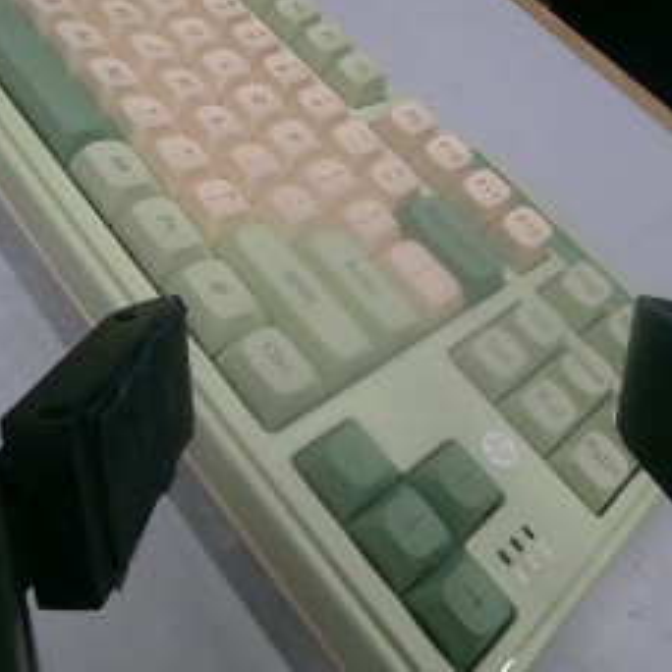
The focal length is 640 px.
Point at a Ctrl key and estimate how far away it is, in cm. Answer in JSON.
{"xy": [272, 375], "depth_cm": 14.8}
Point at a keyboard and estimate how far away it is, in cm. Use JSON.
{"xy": [210, 157], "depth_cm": 19.0}
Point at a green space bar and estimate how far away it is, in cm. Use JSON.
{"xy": [63, 116], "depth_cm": 17.5}
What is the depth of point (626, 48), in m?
1.67
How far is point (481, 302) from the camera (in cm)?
19.5
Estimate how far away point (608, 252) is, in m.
0.29
